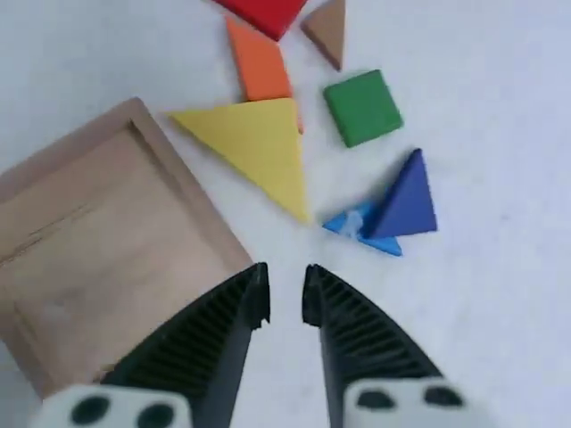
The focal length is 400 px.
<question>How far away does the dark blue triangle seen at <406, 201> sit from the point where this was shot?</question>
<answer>Approximately 21.9cm.</answer>
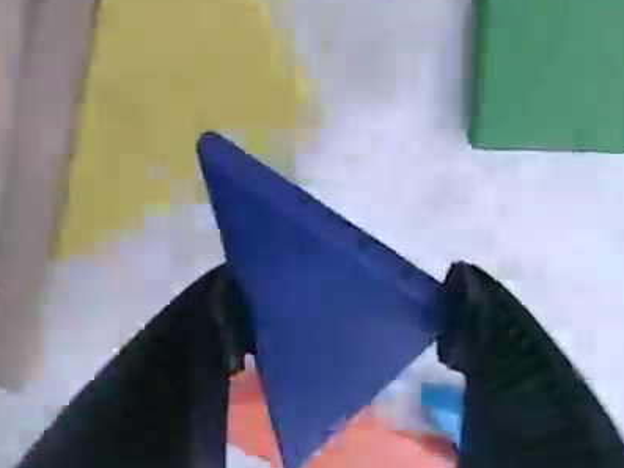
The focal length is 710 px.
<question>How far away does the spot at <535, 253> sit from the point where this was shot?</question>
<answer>Approximately 16.2cm.</answer>
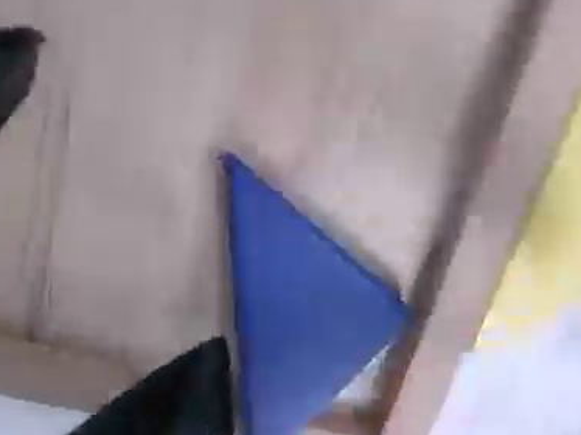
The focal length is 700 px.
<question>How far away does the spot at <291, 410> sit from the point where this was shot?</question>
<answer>Approximately 13.9cm.</answer>
